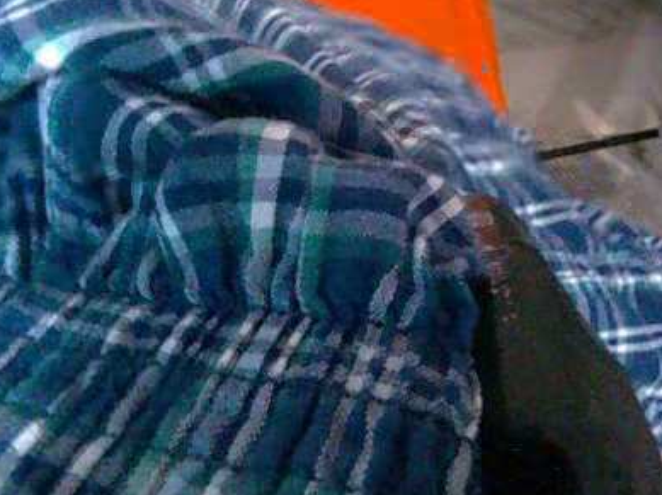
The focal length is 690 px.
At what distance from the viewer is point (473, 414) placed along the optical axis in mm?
66

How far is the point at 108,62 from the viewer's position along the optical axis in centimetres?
8.4

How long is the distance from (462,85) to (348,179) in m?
0.096

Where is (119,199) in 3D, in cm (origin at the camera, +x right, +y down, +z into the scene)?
(-2.6, -0.6, 8.7)

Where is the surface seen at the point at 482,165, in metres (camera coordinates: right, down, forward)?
(0.030, -0.016, 0.133)

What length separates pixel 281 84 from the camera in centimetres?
8.7

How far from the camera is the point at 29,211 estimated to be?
9.3 cm

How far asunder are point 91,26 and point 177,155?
0.021m

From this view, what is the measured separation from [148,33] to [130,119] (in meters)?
0.011

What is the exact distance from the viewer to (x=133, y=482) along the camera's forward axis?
0.233 feet

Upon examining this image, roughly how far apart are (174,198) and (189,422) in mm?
25

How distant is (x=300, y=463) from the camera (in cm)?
6.7

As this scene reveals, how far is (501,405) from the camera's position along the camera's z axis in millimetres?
61

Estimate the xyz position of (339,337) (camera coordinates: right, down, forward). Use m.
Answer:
(0.001, 0.009, 0.074)

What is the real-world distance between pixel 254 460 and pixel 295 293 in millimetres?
18

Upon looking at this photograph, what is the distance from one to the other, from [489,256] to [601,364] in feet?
0.052

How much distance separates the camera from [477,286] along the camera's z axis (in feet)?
0.234

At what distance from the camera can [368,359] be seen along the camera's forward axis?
71 millimetres
